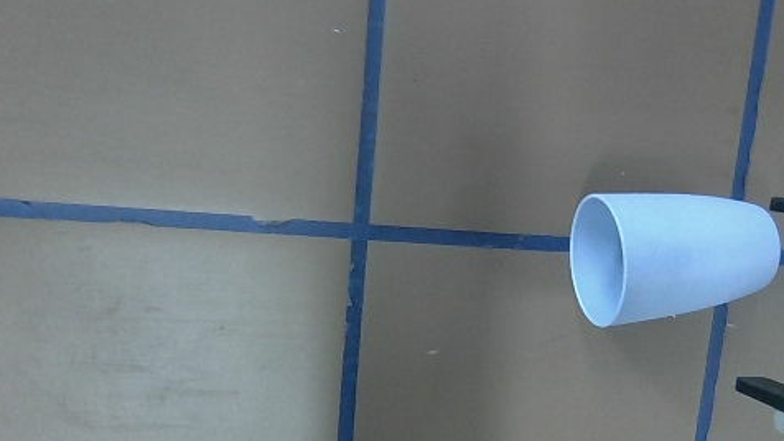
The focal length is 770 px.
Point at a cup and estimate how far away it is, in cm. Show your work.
Location: (654, 255)
Endpoints: (570, 260), (778, 260)
Size in pixels = 778 - 570 = 208 px
True size ≈ 11.9 cm
Depth = focal length * true size / size in pixels = 770 * 11.9 / 208 = 44.1 cm
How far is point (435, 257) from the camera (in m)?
0.472
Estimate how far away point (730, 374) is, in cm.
51.6
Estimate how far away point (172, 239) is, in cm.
44.8
